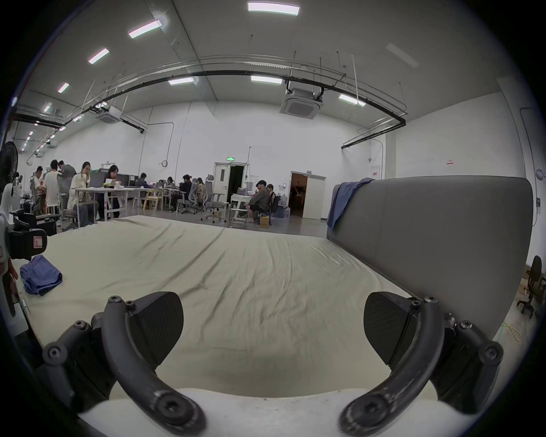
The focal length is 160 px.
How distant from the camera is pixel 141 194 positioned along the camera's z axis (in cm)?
417.4

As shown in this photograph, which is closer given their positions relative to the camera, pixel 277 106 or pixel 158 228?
pixel 158 228

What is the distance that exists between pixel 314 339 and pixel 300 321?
75 mm

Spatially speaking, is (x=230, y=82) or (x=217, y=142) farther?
(x=217, y=142)

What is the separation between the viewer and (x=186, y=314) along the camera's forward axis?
13.11 inches

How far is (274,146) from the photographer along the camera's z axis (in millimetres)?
6891

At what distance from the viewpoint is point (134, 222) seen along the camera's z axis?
102.2 cm

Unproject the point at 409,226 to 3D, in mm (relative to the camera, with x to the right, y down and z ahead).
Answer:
(602, 32, 548)

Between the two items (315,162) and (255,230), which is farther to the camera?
(315,162)

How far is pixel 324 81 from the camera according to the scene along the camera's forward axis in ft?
12.949

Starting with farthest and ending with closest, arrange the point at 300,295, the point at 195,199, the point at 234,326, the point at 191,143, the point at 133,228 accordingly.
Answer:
the point at 191,143 > the point at 195,199 > the point at 133,228 > the point at 300,295 > the point at 234,326

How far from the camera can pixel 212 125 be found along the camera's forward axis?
21.246ft

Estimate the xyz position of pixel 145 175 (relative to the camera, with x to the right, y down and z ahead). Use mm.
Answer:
(-4345, -1471, 4289)

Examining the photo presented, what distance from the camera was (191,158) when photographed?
21.732 feet

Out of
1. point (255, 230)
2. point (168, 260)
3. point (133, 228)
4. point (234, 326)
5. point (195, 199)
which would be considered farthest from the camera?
point (195, 199)

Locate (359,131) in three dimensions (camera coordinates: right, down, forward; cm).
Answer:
(448.4, -456.7, 685.9)

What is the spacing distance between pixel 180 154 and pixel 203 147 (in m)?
1.234

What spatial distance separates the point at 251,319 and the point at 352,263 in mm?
704

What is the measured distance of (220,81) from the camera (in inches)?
188.95

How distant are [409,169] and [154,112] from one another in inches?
507.83

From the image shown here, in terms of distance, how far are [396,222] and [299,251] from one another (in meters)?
0.599

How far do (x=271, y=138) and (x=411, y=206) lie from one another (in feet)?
23.878

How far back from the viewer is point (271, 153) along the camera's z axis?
272.74 inches
